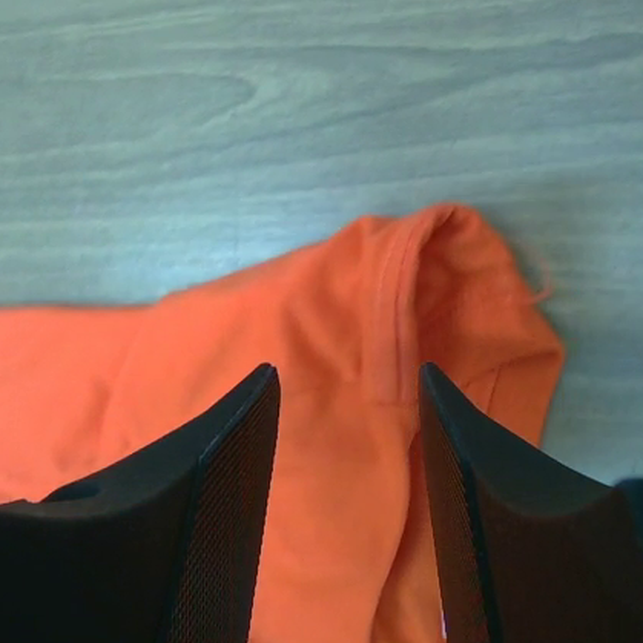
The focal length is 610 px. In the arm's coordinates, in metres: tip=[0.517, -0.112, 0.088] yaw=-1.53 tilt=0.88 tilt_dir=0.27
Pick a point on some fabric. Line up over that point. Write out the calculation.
Fabric: at (2, 405)
Where the gripper would land: (390, 355)
Gap right in the picture ≈ -0.175 m
Gap up in the picture ≈ -0.027 m
Picture right, in the arm's axes = (cos(yaw), sin(yaw)) = (cos(-1.53), sin(-1.53)) = (0.041, -0.999)
Picture up, in the arm's axes = (-sin(yaw), cos(yaw)) = (0.999, 0.041)
Move = gap right × picture right + gap up × picture up = -0.175 × (0.041, -0.999) + (-0.027) × (0.999, 0.041) = (-0.034, 0.174) m
Goal = tip + move = (0.517, -0.112) + (-0.034, 0.174) = (0.483, 0.062) m
Distance to move = √((-0.034)² + 0.174²) = 0.177 m
Lined up before moving (within 0.02 m)? 0.177 ≥ 0.02, so no
